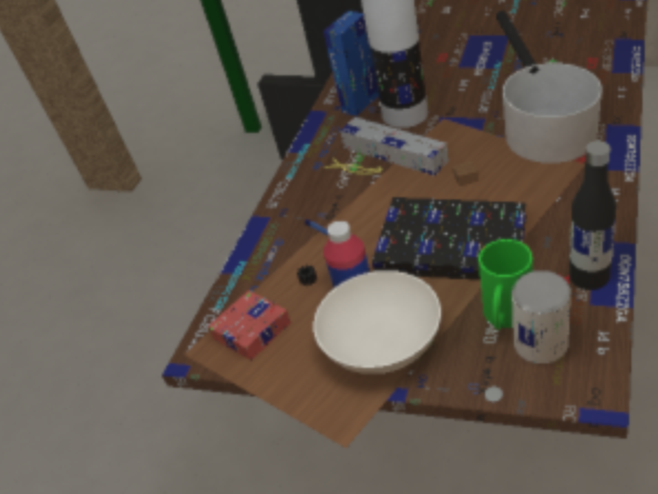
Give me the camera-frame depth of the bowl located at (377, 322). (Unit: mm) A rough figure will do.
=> I'd say 1076 millimetres.
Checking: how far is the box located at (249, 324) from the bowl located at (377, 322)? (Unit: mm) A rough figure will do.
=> 178 millimetres
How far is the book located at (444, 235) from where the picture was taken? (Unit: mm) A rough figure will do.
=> Somewhere near 1145 millimetres.
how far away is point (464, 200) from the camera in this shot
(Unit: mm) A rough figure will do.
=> Somewhere near 1196 millimetres.
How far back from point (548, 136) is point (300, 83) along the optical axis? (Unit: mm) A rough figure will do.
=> Around 1251 millimetres deeper.
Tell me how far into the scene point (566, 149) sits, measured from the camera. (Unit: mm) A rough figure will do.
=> Around 1244 millimetres.
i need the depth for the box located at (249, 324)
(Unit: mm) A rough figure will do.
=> I'd estimate 1089 millimetres.
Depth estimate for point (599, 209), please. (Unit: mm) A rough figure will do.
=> Looks like 943 millimetres.
